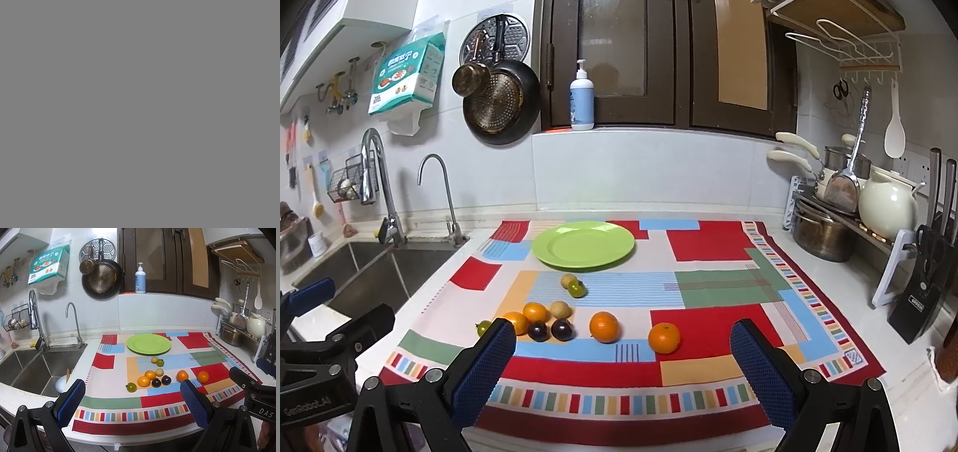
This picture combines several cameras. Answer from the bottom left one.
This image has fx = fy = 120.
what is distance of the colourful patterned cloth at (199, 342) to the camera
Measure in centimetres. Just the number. 61.2
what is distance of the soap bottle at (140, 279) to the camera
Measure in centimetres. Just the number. 56.9
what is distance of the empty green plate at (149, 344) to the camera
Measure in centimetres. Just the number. 57.7
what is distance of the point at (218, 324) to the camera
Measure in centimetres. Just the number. 68.9
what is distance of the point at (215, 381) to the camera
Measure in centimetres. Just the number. 32.2
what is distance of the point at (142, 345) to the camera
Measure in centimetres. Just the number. 56.3
